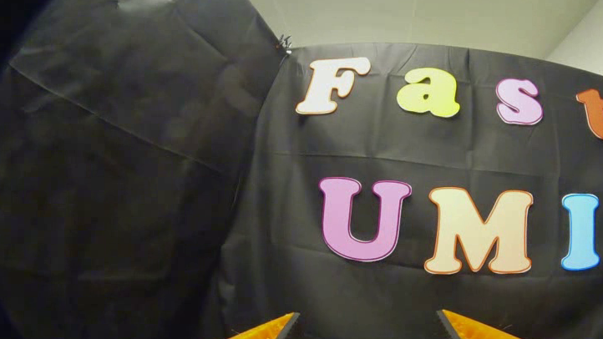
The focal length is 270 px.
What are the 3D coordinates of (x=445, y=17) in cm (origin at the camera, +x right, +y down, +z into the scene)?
(104.7, -146.4, 158.8)

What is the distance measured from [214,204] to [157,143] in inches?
13.16

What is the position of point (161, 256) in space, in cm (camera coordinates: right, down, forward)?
(-41.1, 25.7, 63.3)

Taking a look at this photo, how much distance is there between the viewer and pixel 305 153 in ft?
3.136

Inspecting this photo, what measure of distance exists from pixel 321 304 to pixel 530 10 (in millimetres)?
2539

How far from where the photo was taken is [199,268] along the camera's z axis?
785 mm

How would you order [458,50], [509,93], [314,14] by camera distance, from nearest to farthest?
[509,93] → [458,50] → [314,14]

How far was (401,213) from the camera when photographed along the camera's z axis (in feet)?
2.358

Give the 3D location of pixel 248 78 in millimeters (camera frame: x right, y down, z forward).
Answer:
(-225, -398, 977)

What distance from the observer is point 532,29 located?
4.075 ft

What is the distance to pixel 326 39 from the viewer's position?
90.89 inches

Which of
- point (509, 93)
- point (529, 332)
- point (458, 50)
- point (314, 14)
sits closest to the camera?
point (529, 332)

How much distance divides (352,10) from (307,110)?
5.163ft

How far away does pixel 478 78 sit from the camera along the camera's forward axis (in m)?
0.770

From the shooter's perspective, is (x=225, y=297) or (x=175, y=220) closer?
(x=175, y=220)

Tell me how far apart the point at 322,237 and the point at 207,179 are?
43.2 cm

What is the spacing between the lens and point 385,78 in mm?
931

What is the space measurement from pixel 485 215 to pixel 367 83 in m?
0.689

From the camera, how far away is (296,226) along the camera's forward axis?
865mm

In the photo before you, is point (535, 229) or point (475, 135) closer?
point (535, 229)

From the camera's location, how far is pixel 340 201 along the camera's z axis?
822 mm

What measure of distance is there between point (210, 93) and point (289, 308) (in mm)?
841

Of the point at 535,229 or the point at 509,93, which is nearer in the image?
the point at 535,229
